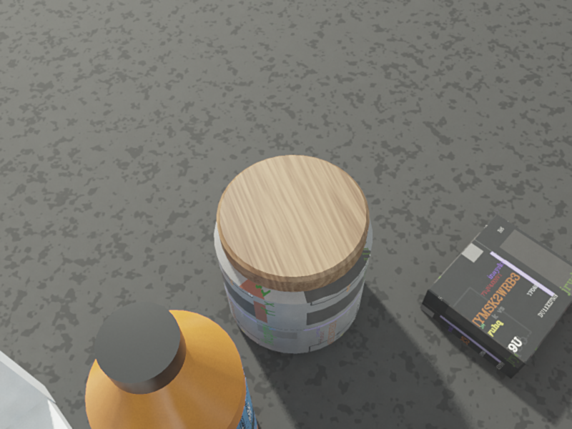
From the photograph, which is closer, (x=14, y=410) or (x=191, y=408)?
(x=191, y=408)

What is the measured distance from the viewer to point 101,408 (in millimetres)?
216

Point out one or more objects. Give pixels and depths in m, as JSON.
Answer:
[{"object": "box", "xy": [502, 294], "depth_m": 0.342}, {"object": "bottle", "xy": [166, 373], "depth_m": 0.192}]

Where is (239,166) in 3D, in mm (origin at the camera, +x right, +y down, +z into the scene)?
(-37, -38, 440)

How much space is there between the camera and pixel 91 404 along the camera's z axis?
0.736 ft

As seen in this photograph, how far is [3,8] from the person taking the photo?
56.2cm

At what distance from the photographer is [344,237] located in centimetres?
28.6

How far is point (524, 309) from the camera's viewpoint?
33.6 cm

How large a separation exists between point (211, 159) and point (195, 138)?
0.027 metres

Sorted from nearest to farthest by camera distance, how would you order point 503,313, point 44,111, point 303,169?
point 303,169 → point 503,313 → point 44,111

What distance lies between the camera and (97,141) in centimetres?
45.8

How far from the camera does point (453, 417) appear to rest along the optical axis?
1.081ft

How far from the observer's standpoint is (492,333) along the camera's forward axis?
0.328 meters

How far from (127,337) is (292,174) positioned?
0.145m

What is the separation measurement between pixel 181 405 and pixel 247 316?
116 mm

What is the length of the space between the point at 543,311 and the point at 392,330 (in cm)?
9.2

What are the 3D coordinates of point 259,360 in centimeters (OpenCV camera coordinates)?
(-1.7, 9.2, 35.2)

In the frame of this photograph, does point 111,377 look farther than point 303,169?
No
